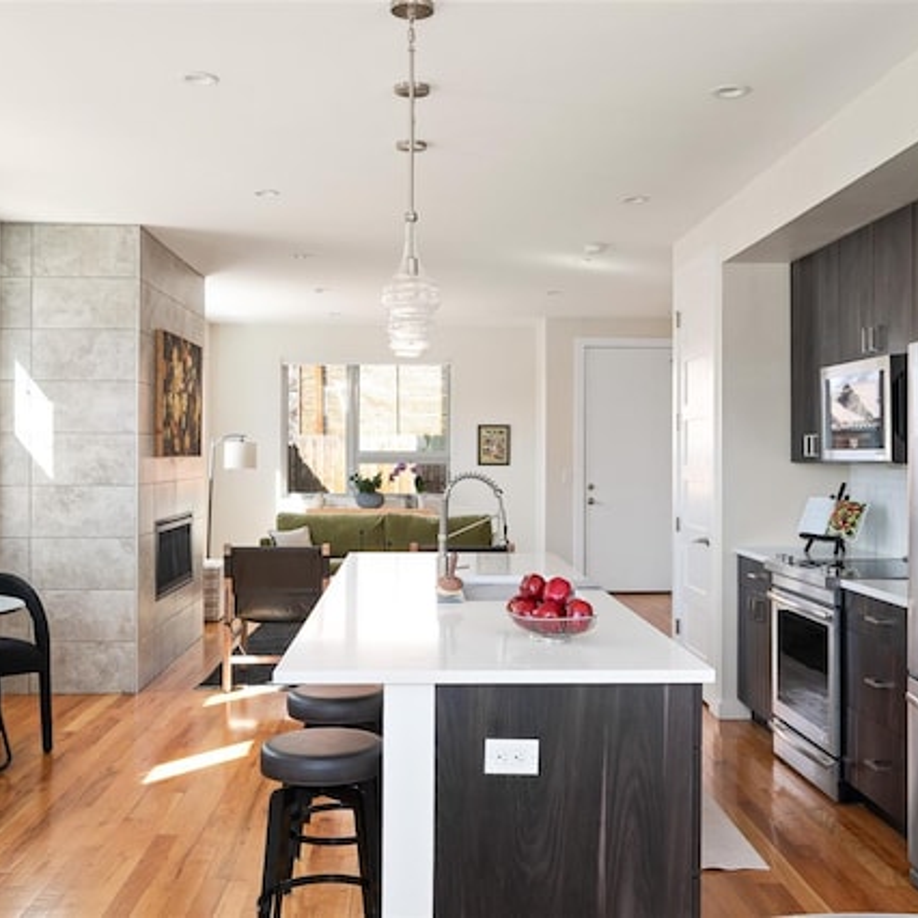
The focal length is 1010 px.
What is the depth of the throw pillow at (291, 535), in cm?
766.4
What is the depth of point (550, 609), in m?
2.602
